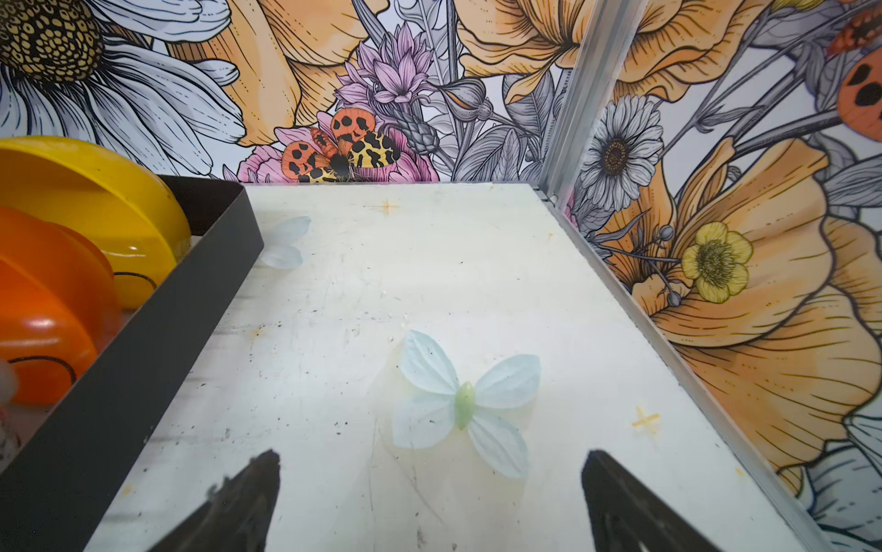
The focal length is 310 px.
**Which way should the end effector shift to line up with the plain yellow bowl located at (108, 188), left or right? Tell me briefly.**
Measured against the claw, the plain yellow bowl located at (108, 188) lies left.

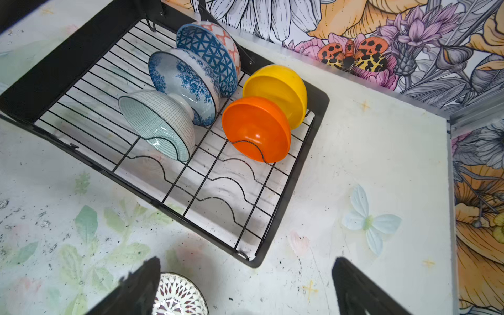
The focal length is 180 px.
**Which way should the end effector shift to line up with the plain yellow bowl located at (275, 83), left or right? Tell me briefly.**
Measured against the claw, the plain yellow bowl located at (275, 83) lies right.

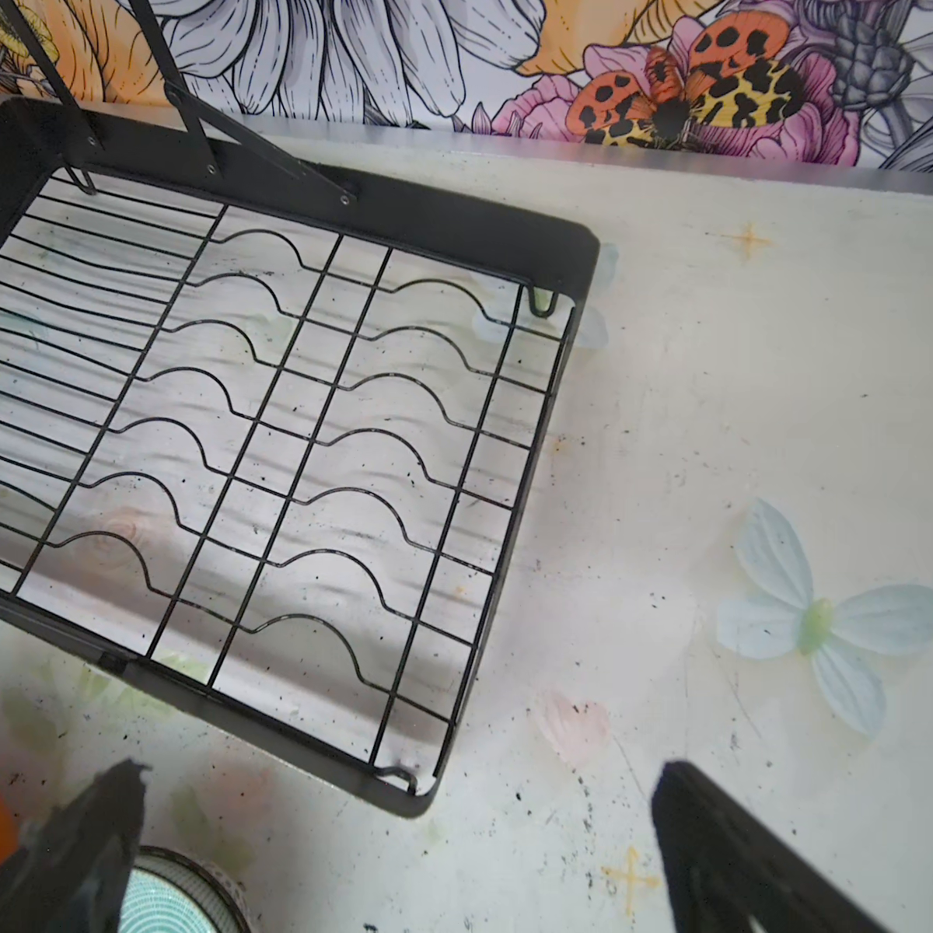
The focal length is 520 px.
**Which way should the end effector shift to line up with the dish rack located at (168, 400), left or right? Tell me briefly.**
Measured against the claw, the dish rack located at (168, 400) lies left.

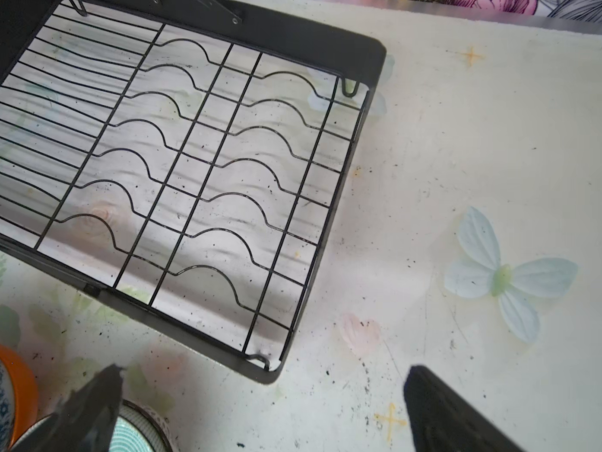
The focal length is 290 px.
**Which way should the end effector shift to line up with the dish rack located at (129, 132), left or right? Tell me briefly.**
Measured against the claw, the dish rack located at (129, 132) lies left.

